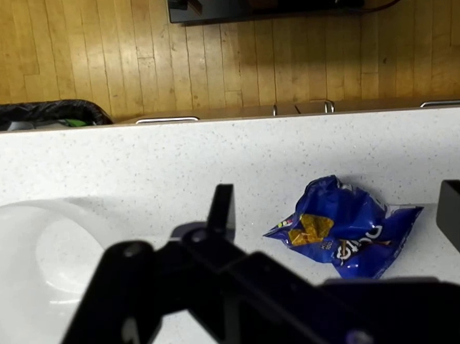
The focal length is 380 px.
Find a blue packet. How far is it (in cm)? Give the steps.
Location: (345, 231)
Edge pixels: (299, 199), (400, 251)
Span in the image = sqrt((400 - 299)**2 + (251 - 199)**2) = 114 px
True span ~ 12.9 cm
Distance from the camera = focal length * true span / span in the image = 380 * 12.9 / 114 = 43.0 cm
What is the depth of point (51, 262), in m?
0.504
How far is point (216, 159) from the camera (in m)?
0.470
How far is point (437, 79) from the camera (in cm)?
127.8
